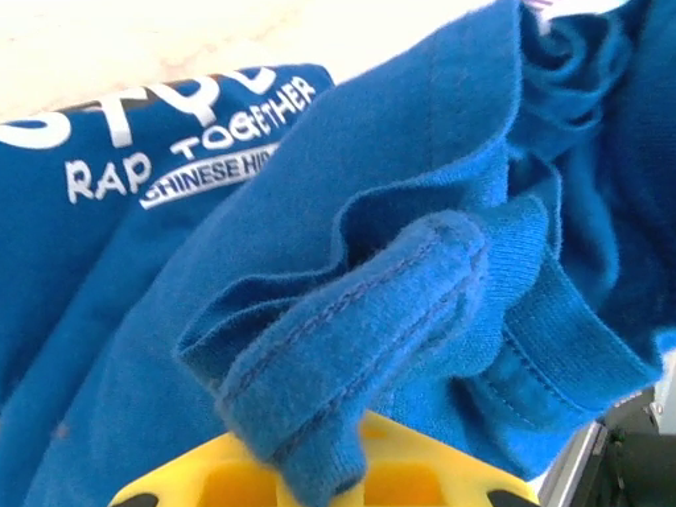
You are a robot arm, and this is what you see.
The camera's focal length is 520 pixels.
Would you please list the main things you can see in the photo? Blue printed garment, yellow gripper fingers, pale surface, dark object at the lower right
Estimate depth: the point at (86, 371). [cm] Roughly is fine. ~17 centimetres
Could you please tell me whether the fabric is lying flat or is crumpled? The fabric is crumpled and bunched up in folds.
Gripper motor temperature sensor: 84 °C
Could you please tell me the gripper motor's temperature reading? 84 °C
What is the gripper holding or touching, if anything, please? A fold of blue fabric
please estimate depth for the t-shirt at (349, 333)
[cm] Roughly is fine. ~6 centimetres
